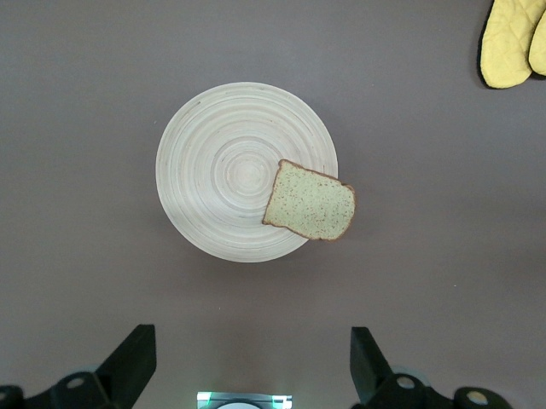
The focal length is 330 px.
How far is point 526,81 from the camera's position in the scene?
56.2 cm

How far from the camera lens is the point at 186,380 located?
68.0 cm

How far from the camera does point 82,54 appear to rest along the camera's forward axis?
53.7 centimetres

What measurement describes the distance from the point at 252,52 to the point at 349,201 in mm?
294

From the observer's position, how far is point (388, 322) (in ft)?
2.168

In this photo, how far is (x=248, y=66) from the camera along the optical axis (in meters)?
0.551

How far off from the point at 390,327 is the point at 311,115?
447mm

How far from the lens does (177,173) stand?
0.558 metres

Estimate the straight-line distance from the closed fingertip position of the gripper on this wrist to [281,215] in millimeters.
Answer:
406

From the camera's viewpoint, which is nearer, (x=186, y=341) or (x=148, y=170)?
(x=148, y=170)

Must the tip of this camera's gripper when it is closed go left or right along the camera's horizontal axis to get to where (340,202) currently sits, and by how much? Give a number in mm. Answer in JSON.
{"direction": "right", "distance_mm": 116}

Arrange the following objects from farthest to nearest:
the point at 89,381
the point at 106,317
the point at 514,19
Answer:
the point at 106,317, the point at 514,19, the point at 89,381

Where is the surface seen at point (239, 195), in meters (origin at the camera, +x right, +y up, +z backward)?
(-0.064, 0.023, -0.587)

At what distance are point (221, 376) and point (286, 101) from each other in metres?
0.555

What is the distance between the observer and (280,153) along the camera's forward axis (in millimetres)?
569

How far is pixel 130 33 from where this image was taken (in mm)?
532

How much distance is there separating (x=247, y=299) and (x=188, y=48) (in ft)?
1.518

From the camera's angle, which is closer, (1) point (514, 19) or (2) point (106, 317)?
(1) point (514, 19)

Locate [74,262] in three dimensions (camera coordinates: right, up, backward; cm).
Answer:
(-37.8, -10.3, -61.7)

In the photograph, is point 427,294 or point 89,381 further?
point 427,294

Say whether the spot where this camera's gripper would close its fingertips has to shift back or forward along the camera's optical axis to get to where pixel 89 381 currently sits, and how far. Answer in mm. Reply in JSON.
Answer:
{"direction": "back", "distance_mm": 60}

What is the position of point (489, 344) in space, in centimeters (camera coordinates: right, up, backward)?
(44.2, -28.3, -67.8)

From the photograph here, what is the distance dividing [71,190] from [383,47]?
1.955 feet

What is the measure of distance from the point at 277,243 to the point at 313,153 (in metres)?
0.167

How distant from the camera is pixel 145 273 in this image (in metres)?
0.627

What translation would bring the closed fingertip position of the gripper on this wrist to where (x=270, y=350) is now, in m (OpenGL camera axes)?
(0.001, -0.227, -0.505)

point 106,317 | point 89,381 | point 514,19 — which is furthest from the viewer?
point 106,317
